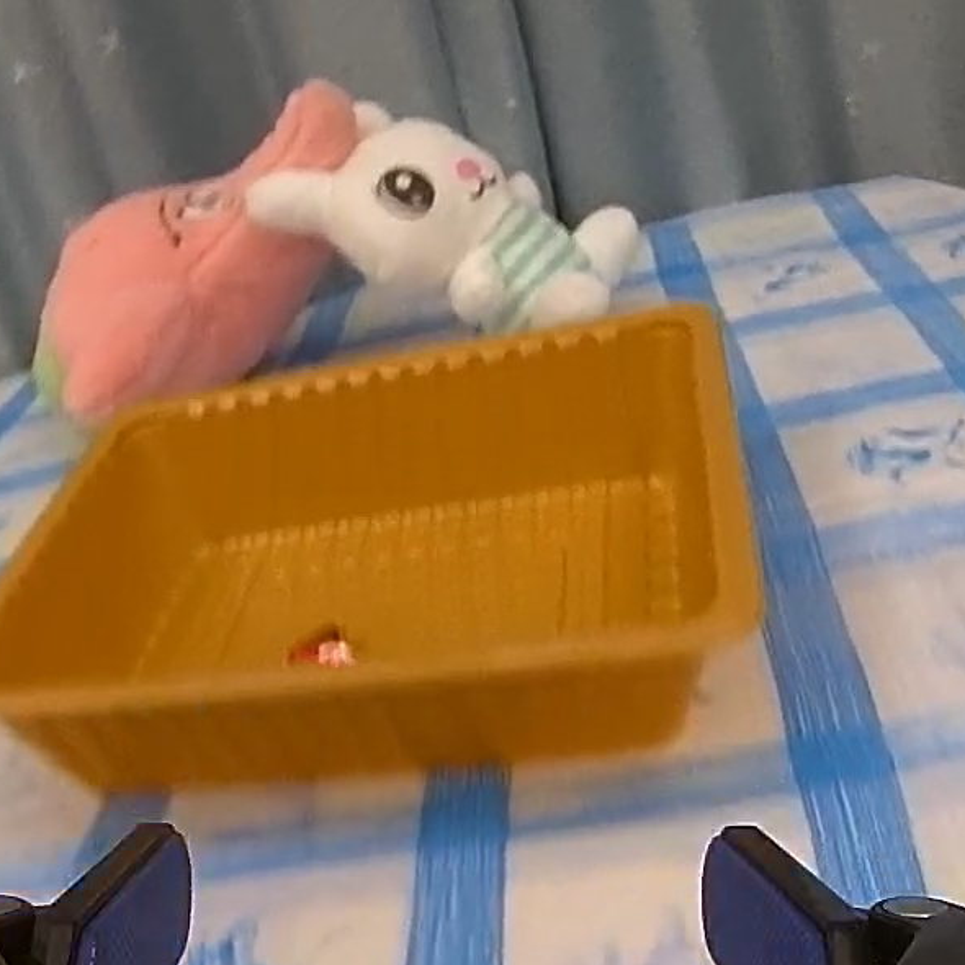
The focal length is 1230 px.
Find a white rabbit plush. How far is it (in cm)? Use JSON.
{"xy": [417, 210], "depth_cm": 58.3}
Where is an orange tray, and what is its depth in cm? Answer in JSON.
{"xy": [517, 520], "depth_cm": 49.8}
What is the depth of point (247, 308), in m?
0.648
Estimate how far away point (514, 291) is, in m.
0.595
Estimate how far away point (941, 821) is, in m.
0.310
